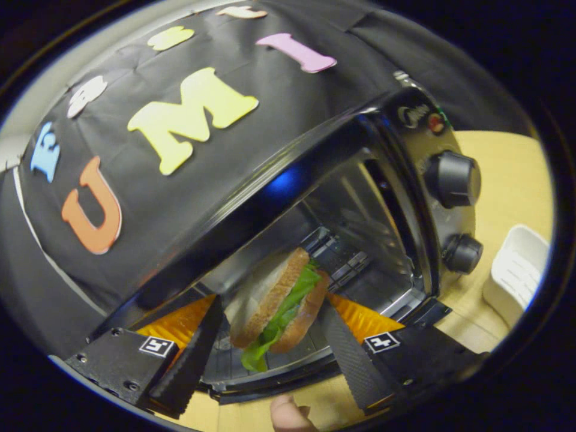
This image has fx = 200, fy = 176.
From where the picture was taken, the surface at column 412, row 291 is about 14.4 cm away.
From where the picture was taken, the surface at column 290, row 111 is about 49.2 cm away.
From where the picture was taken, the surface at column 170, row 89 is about 39.7 cm away.
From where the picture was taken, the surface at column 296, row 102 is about 48.9 cm away.
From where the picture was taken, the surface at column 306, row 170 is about 7.8 cm away.
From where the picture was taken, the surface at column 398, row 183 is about 8.2 cm away.
